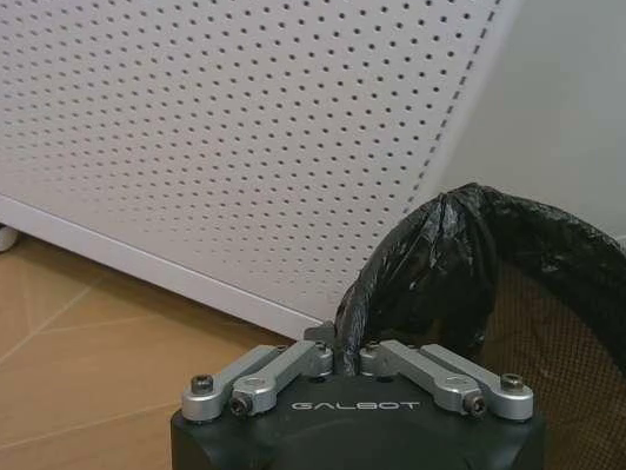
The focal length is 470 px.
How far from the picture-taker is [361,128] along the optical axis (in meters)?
0.466

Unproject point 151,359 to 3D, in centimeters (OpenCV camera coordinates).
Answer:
(-19.5, 15.0, 56.2)

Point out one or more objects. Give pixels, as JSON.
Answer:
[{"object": "trash bin", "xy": [561, 293]}]

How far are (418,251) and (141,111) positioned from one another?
1.322 ft

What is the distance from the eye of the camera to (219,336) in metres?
0.625

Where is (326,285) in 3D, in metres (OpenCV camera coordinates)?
(0.016, 0.060, 0.556)

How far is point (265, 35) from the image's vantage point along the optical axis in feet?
1.457

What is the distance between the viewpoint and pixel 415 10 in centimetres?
40.6

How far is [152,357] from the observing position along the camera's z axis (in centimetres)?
56.6

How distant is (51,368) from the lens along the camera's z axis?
514 mm

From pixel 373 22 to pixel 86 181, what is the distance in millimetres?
385

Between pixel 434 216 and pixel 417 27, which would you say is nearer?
pixel 434 216

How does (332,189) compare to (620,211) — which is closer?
(332,189)

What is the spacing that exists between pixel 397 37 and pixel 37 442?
1.671ft

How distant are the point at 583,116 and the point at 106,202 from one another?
873 mm

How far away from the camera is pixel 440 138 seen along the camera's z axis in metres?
0.456

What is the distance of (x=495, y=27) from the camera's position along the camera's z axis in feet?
1.333

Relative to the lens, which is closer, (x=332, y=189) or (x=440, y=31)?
(x=440, y=31)
